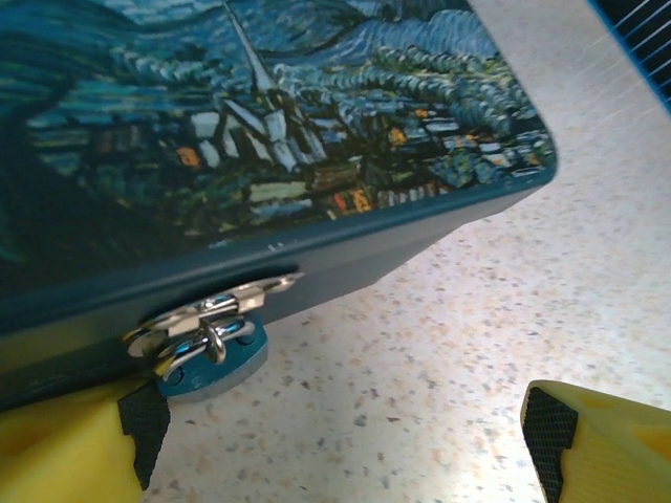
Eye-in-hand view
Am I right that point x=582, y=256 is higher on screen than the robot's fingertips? Yes.
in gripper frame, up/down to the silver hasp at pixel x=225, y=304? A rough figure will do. Roughly 36 mm up.
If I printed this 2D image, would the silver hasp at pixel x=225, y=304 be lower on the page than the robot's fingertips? No.
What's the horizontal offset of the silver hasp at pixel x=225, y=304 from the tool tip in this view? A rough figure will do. Best guess: 19 mm left.
